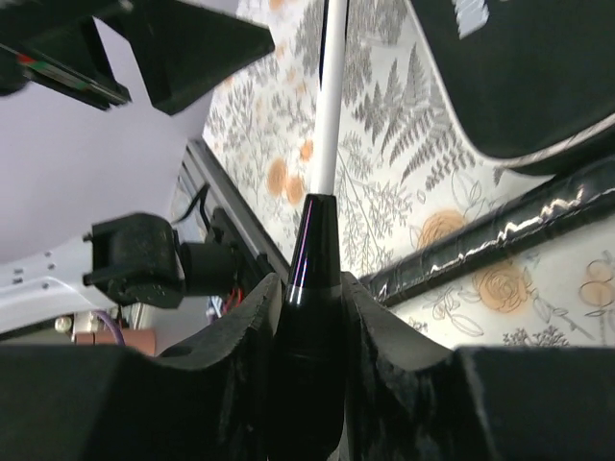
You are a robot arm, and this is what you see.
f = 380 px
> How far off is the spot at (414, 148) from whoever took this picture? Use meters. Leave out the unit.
0.250
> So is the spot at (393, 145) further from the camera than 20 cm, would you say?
yes
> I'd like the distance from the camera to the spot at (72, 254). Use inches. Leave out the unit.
13.7
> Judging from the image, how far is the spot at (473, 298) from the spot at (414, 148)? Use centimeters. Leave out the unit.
10.4
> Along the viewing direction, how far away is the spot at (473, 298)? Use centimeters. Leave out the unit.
21.0
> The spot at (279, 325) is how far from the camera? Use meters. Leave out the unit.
0.113
